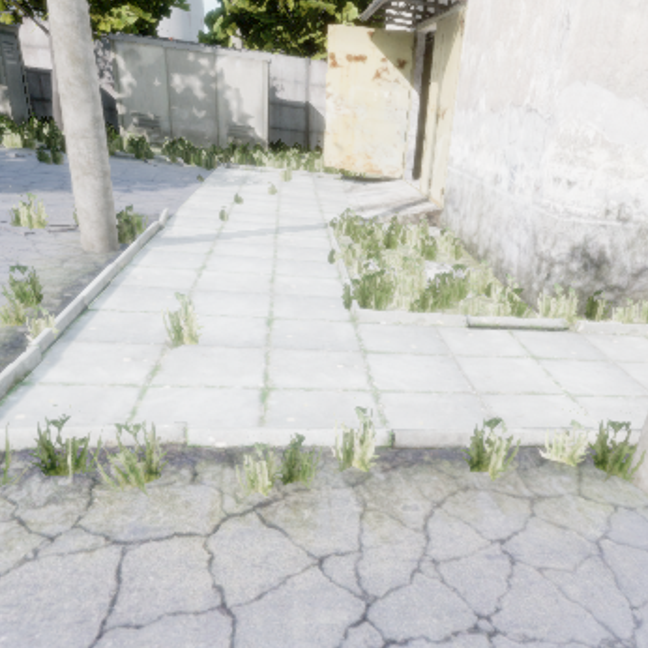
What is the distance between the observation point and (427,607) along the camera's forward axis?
118 inches

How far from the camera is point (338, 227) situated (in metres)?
12.3

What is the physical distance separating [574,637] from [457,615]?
24.9 inches

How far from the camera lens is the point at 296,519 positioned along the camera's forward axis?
3.75 m

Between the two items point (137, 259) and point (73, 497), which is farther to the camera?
point (137, 259)

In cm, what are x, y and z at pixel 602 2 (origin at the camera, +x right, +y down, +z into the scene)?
(326, -363, 725)

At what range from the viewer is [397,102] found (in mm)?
19158

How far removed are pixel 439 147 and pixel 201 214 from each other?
5747 millimetres

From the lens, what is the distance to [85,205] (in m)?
9.70

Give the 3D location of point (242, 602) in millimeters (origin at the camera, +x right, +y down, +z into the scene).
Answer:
(-426, 1476, 3070)

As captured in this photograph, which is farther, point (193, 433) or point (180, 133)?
point (180, 133)

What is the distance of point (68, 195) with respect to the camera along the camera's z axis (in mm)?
14128

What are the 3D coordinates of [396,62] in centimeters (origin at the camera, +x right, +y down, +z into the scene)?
(230, -734, 1892)

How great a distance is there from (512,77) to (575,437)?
288 inches

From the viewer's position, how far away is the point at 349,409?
17.3 feet

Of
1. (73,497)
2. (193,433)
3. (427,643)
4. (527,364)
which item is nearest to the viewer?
(427,643)

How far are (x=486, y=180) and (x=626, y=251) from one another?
143 inches

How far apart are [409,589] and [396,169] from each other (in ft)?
58.2

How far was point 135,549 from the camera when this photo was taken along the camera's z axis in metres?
3.47

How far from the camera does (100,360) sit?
19.8 ft

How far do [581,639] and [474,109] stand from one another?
11118 millimetres

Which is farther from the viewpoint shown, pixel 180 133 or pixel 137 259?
pixel 180 133

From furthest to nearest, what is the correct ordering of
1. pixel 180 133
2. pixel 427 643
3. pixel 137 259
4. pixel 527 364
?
1. pixel 180 133
2. pixel 137 259
3. pixel 527 364
4. pixel 427 643
